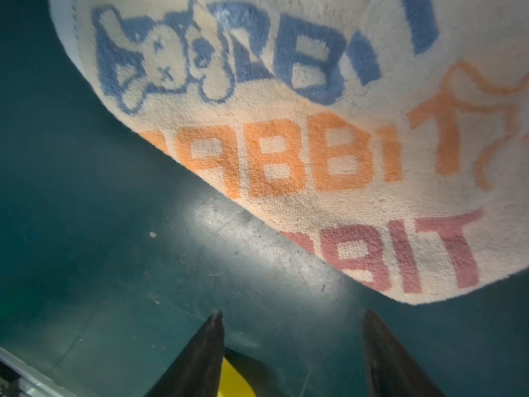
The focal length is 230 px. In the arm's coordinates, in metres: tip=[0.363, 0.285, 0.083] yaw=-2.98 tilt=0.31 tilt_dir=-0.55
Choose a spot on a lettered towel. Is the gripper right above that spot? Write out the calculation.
Lettered towel: pixel (410, 129)
Spot straight below the gripper: (305, 254)
Offset right in the image ≈ 0.051 m
Offset up in the image ≈ 0.072 m
Image right, in the arm's axes = (cos(yaw), sin(yaw)) = (cos(-2.98), sin(-2.98)) = (-0.987, -0.161)
Image up, in the arm's axes = (-sin(yaw), cos(yaw)) = (0.161, -0.987)
Move = offset right × image right + offset up × image up = 0.051 × (-0.987, -0.161) + 0.072 × (0.161, -0.987) = (-0.039, -0.079) m
New position = tip + move = (0.363, 0.285) + (-0.039, -0.079) = (0.324, 0.206) m
Length of the move = √((-0.039)² + (-0.079)²) = 0.088 m
Lined up (within 0.02 m)? 0.088 ≥ 0.02, so no
